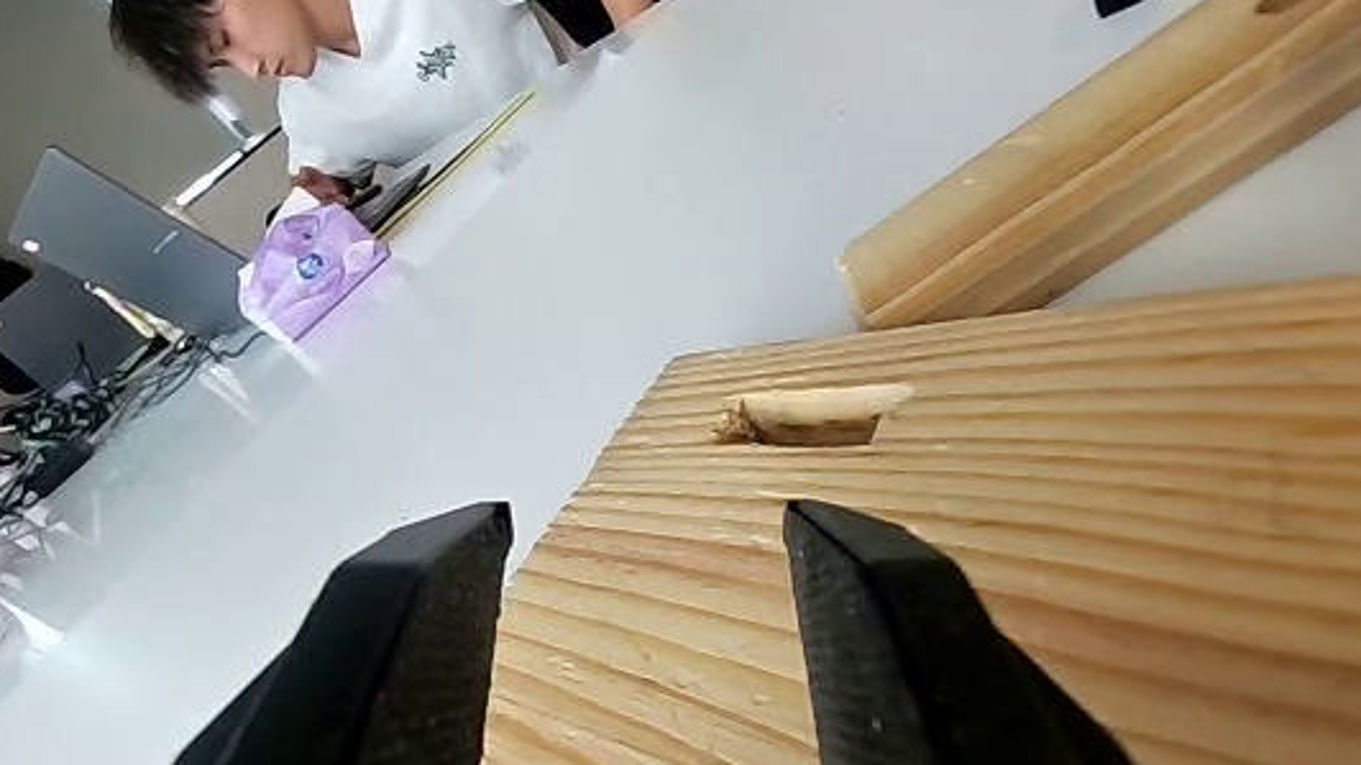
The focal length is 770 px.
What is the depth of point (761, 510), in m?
0.129
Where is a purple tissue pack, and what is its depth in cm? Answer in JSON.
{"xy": [318, 254], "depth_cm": 65.5}
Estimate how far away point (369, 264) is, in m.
0.676
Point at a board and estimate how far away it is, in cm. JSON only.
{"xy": [1170, 484], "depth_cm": 9.2}
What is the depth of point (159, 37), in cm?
98.1
